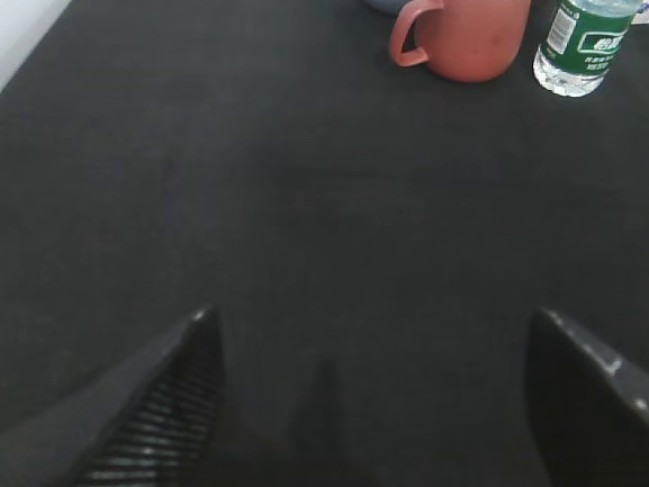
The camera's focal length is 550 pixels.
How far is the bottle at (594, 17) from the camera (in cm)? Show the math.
Physical size ≈ 5.3 cm
Opposite edges: (560, 1), (624, 32)
Apparent size = √((624 − 560)² + (32 − 1)²) = 71 px
Distance from the camera = focal length × physical size / apparent size = 550 × 5.3 / 71 = 41.1 cm
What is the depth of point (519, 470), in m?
0.27
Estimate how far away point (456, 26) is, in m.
0.42
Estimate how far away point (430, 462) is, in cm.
26.8
